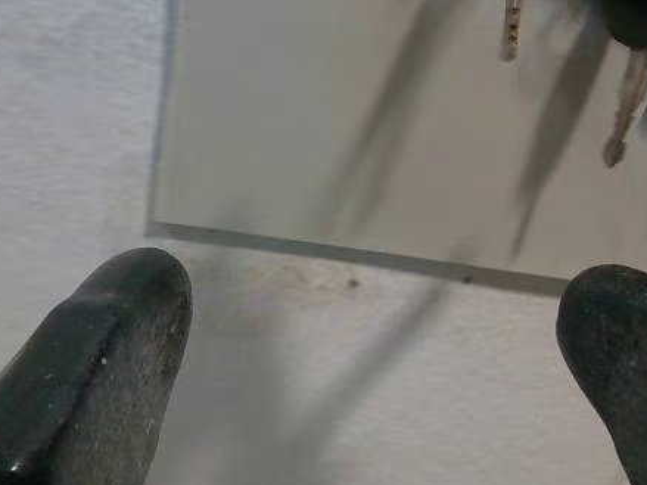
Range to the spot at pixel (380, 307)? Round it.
31 cm
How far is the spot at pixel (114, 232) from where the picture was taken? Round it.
28 cm
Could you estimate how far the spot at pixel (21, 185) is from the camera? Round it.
27 cm
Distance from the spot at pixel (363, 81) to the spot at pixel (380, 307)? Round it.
11 cm
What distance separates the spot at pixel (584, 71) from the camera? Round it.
26 cm
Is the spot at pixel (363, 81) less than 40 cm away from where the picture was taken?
Yes
